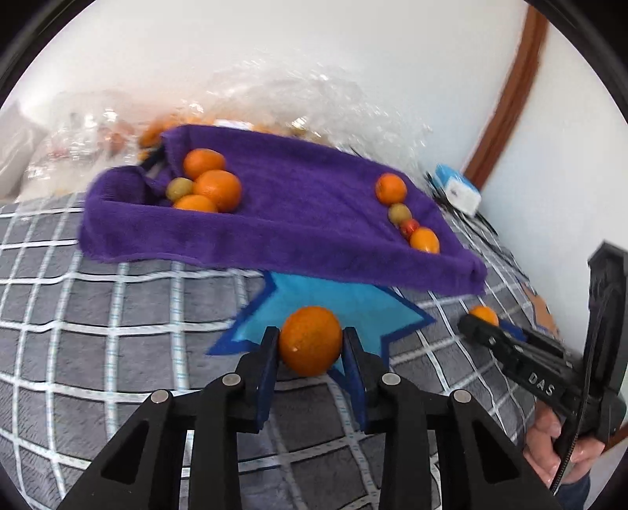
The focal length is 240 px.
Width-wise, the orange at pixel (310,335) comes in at 1.2 in.
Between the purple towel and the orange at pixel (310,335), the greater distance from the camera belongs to the purple towel.
